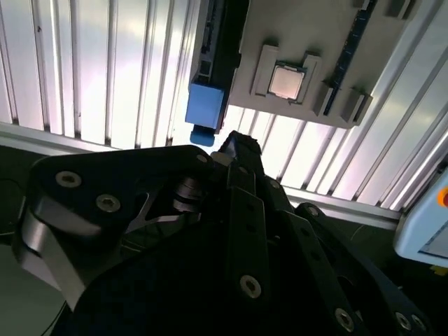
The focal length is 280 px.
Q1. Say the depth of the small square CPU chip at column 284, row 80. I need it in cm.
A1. 30.5

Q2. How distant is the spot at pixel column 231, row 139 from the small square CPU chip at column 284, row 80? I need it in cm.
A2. 17.9

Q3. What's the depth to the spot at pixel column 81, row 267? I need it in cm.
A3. 6.6

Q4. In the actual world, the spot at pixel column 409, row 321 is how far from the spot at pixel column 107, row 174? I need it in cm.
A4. 9.8

